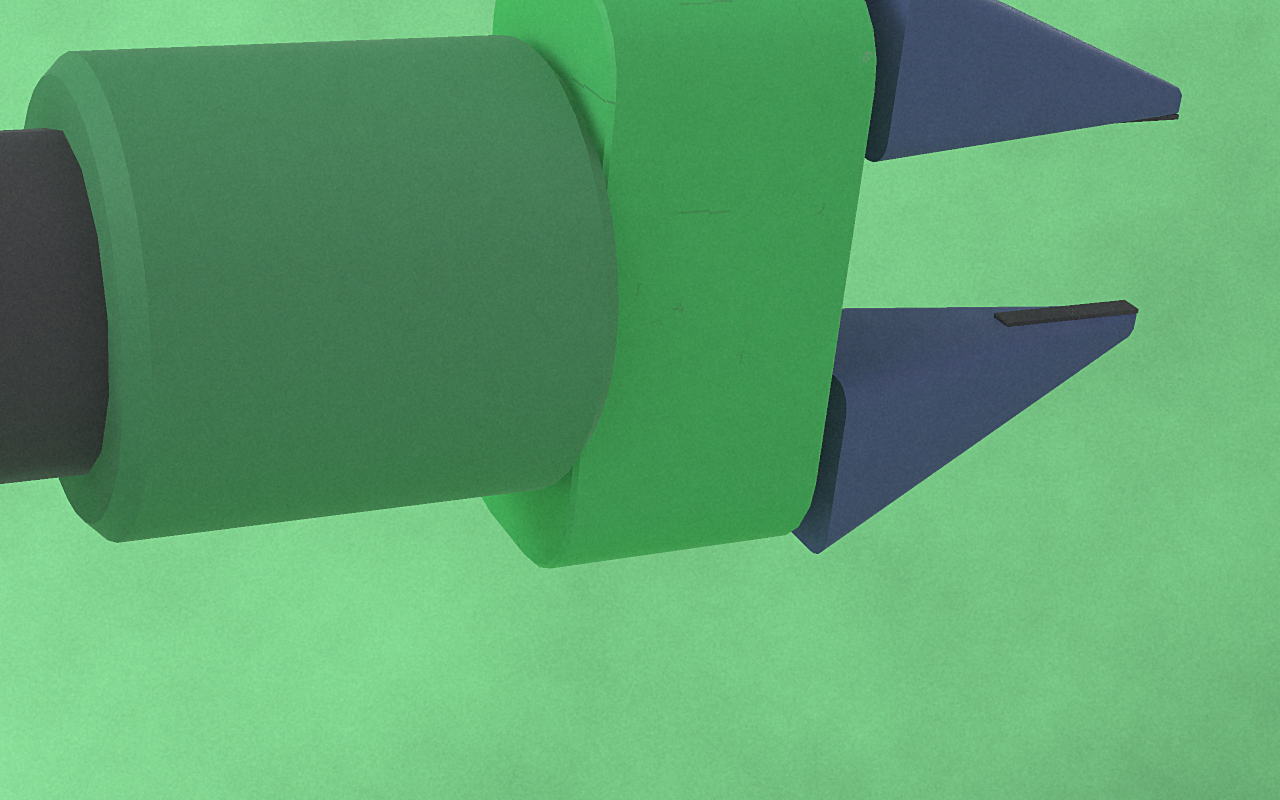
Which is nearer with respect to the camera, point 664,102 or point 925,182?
point 664,102

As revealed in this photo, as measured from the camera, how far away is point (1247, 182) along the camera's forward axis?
0.521 m

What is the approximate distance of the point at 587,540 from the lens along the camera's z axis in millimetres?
362

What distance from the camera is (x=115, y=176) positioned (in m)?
0.305

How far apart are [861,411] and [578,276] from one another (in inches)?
2.79

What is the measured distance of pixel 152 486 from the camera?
0.314 meters

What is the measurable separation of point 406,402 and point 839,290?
75 mm

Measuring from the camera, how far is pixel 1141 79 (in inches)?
15.42

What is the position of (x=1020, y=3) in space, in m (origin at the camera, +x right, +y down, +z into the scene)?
(0.087, -0.090, 0.542)

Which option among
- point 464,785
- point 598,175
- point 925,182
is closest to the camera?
point 598,175

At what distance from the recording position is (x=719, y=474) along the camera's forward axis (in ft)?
1.203

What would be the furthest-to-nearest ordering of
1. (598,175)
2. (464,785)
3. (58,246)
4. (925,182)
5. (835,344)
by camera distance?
(925,182) → (464,785) → (835,344) → (598,175) → (58,246)

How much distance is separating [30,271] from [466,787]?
0.624ft

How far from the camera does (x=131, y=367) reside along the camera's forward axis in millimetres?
305

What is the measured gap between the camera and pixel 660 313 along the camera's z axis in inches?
13.74

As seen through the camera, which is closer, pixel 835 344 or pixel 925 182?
pixel 835 344

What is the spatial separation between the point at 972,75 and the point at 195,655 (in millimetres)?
208

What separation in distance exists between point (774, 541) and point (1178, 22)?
157 millimetres

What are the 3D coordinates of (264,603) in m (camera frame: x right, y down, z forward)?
(-0.076, 0.041, 0.484)

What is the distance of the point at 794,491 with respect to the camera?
375mm

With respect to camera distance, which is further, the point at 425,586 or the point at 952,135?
the point at 425,586

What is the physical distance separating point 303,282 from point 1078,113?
0.140m

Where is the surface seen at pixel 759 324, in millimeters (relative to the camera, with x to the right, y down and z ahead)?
(18, -11, 358)
